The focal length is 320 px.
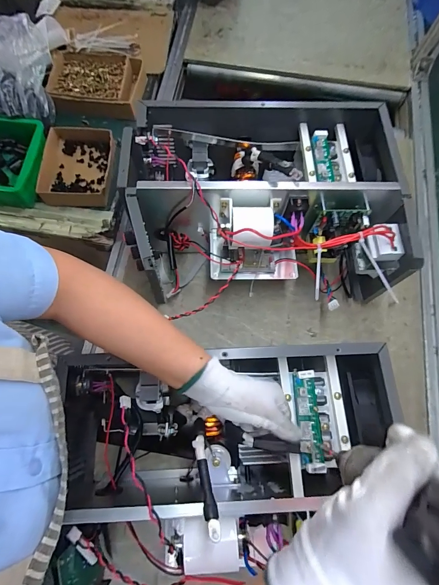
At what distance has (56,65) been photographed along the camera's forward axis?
0.764 m

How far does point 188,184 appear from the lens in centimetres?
47.6

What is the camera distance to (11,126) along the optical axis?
2.208ft

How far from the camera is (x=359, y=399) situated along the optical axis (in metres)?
0.440

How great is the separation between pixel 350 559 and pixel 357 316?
50.6 centimetres

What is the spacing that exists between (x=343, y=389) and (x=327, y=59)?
0.904 metres

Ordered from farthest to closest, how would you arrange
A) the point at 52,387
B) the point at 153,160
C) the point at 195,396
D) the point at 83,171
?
the point at 83,171 → the point at 153,160 → the point at 195,396 → the point at 52,387

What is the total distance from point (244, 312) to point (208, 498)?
34.9 centimetres

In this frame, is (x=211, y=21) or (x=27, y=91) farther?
(x=211, y=21)

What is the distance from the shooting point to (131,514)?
0.334m

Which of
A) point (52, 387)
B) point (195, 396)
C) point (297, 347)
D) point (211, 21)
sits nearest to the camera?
point (52, 387)

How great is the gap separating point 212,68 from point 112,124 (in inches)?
13.54

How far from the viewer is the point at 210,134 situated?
0.584 m

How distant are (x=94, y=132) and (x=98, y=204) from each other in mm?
180

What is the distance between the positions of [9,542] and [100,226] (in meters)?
0.550

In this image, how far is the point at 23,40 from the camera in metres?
0.640

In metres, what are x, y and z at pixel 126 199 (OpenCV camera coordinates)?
(-0.137, -0.136, 0.460)

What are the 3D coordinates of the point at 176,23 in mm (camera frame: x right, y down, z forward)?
(-128, -786, 926)

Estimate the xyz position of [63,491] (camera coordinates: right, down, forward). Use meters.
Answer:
(-0.124, 0.158, 0.244)

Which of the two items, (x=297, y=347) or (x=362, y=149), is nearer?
(x=297, y=347)

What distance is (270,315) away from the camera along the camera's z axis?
2.051 feet

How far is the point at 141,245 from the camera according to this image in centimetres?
45.3
